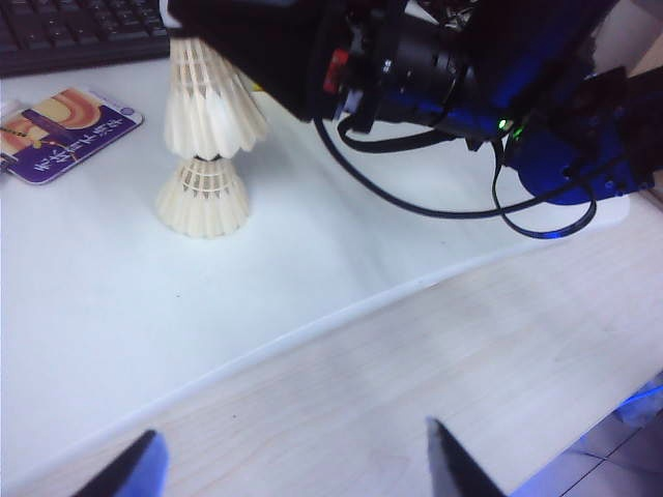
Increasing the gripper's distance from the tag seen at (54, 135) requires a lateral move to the right.
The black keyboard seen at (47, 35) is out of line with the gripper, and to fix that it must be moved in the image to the right.
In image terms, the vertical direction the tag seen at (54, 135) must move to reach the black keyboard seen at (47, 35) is up.
